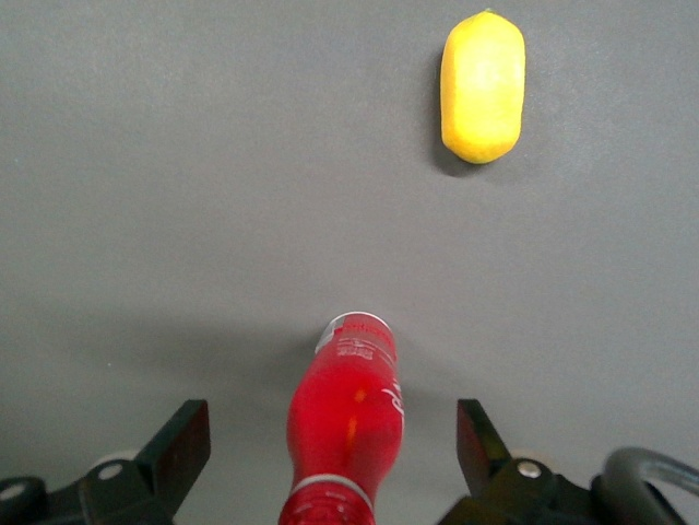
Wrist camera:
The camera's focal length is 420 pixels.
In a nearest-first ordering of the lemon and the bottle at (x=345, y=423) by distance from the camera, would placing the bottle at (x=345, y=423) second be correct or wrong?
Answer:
wrong
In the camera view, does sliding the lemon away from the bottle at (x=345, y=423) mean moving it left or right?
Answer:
right
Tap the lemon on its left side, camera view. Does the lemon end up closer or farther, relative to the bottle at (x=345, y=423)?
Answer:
farther
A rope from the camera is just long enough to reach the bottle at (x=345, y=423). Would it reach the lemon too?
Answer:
no
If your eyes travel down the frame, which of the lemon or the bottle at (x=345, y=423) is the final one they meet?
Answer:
the bottle
